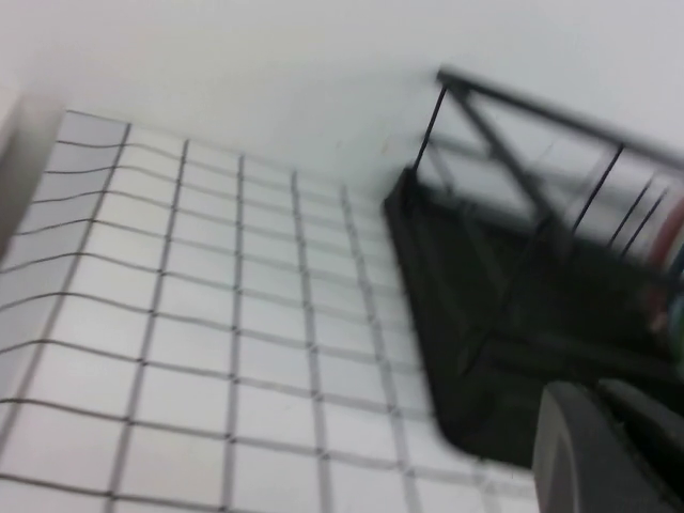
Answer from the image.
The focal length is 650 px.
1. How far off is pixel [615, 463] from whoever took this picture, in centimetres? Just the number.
8.5
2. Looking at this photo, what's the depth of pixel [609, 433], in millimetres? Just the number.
92
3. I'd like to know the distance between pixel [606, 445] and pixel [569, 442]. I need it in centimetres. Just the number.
0.7
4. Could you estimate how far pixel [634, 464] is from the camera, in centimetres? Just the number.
8.4
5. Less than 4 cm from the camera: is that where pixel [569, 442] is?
no
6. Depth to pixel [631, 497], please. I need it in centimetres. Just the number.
7.7
